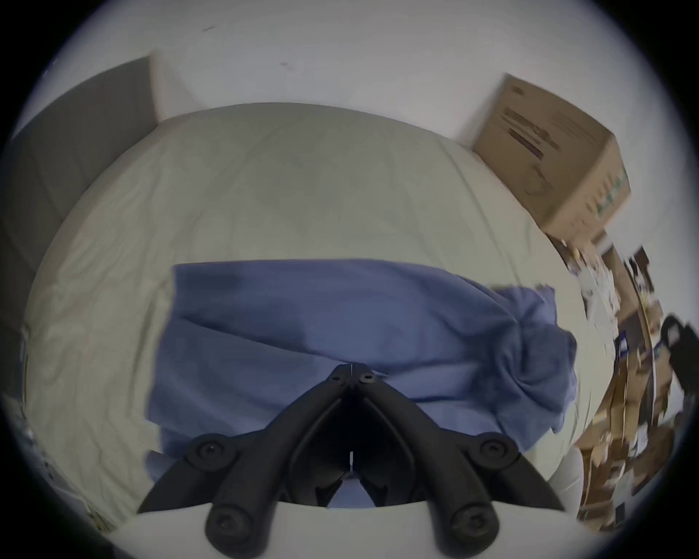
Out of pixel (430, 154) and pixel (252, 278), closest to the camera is pixel (252, 278).
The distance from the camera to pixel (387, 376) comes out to 17.4 cm.
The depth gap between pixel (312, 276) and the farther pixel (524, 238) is 19.7 cm.
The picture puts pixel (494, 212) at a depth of 41.4 cm.
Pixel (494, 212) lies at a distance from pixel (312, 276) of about 47.4 cm.
